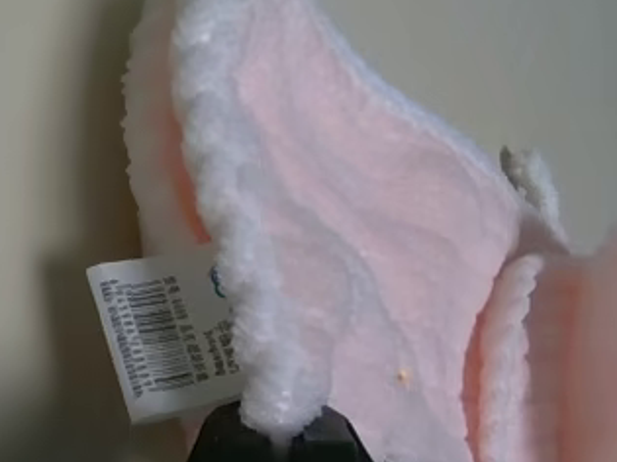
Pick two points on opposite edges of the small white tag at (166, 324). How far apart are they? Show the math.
Actual span ≈ 2.4 cm
Edge pixels: (147, 259), (192, 409)
Span in the image = √((192 − 147)² + (409 − 259)²) = 157 px
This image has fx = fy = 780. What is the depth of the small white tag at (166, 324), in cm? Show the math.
Depth = focal length × actual span / span in the image = 780 × 2.4 / 157 = 11.9 cm
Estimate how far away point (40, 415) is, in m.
0.135
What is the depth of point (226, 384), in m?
0.120
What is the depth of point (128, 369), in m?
0.117
